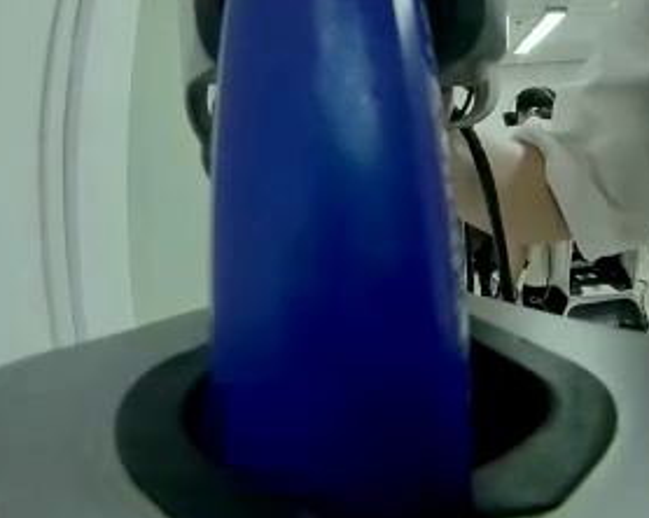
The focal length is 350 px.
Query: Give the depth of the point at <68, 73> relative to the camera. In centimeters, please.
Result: 38.4 centimeters.
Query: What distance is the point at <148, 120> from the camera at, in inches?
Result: 34.7 inches.
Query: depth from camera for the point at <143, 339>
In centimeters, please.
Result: 8.7 centimeters.
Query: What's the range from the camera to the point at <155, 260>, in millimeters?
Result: 991 millimeters.
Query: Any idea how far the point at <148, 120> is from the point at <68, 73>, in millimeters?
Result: 533 millimeters.
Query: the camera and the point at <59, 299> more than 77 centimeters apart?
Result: No.
